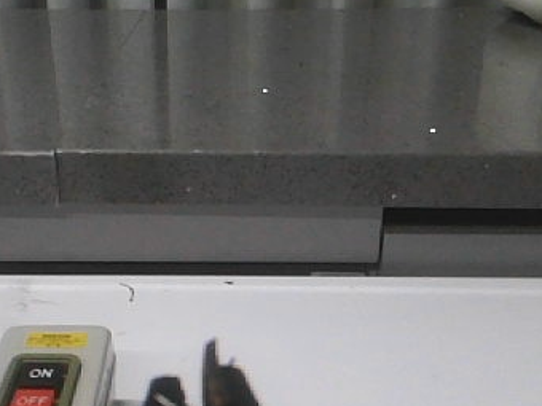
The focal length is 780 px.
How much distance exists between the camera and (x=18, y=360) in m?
0.359

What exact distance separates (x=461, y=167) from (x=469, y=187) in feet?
0.049

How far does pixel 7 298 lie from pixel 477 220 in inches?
12.89

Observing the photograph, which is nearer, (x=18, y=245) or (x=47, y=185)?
(x=47, y=185)

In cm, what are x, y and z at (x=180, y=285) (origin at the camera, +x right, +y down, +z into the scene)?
(-6.3, 5.8, 54.4)

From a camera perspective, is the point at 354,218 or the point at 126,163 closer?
the point at 126,163

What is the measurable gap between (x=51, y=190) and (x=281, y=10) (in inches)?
25.52

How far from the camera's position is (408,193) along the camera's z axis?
1.752 ft

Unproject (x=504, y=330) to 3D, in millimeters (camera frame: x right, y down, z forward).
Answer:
(144, 79, 508)

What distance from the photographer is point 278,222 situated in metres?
0.556

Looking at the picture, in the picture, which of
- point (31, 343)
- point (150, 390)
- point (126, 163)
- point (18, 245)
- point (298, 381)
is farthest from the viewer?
point (18, 245)

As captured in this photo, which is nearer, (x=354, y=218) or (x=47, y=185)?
(x=47, y=185)

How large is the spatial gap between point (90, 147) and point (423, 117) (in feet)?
0.821

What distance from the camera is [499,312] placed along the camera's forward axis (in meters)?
0.529

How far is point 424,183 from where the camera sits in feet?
1.744

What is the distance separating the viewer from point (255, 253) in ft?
1.860

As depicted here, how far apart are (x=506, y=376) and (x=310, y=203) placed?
16.1cm

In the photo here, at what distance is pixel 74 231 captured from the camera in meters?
0.549

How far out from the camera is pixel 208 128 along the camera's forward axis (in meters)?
0.567

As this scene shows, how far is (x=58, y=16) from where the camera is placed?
101.4 cm

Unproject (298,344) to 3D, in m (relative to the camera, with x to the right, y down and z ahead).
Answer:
(0.017, 0.086, 0.481)

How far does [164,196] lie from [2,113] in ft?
0.538

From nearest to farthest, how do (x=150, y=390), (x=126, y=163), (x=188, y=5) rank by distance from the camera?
1. (x=150, y=390)
2. (x=126, y=163)
3. (x=188, y=5)
